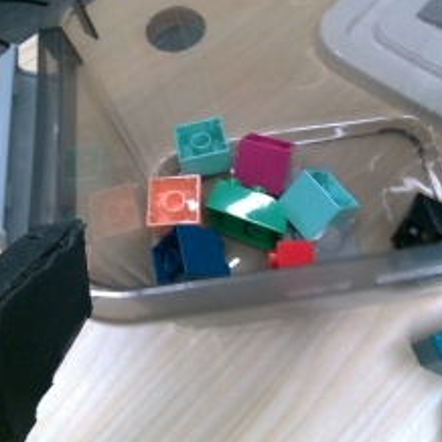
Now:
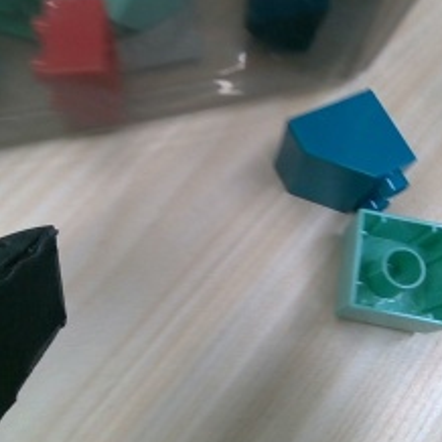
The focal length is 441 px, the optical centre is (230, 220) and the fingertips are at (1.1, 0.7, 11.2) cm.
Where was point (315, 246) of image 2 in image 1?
[441, 406]
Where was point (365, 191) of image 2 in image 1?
out of view
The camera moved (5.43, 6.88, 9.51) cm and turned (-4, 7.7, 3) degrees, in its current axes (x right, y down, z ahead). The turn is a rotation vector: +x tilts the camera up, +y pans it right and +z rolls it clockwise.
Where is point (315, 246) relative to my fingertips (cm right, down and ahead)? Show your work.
Match in image 1: (441, 406)
Lens distortion: small
Corrected for the turn = (441, 406) rotated by (4, -7.7, -3) degrees = (376, 353)
Disparity in y = 353 - 246 = 107 px
Pixels from centre = 353 - 220 = 133 px
Depth = (focal length * move down - pixels from centre * move ahead) / disparity = (441 * 6.88 - 133 * 9.51) / 107 = (3034.08 - 1264.83) / 107 = 1769.25 / 107 = 16.5 cm
Right of the camera = (x - centre x) * depth / focal length = (315 - 230) * 16.5 / 441 = 3.2 cm
Down from the camera = (y - centre y) * depth / focal length = (246 - 220) * 16.5 / 441 = 1.0 cm
From the fingertips = (right, down, depth) - fingertips = (3.2, 1.0, 16.5) - (1.1, 0.7, 11.2) = (2.1, 0.3, 5.3) cm
Between the fingers? no
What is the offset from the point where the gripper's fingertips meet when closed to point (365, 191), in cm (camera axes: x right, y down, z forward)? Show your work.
Match in image 1: out of view, so can't triangulate
Estimated depth ~ 14.4 cm
Right of the camera = (x - centre x) * depth / focal length = (365 - 230) * 14.4 / 441 = 4.4 cm
Down from the camera = (y - centre y) * depth / focal length = (191 - 220) * 14.4 / 441 = -0.9 cm
From the fingertips = (right, down, depth) - fingertips = (4.4, -0.9, 14.4) - (1.1, 0.7, 11.2) = (3.3, -1.6, 3.2) cm
Between the fingers? no
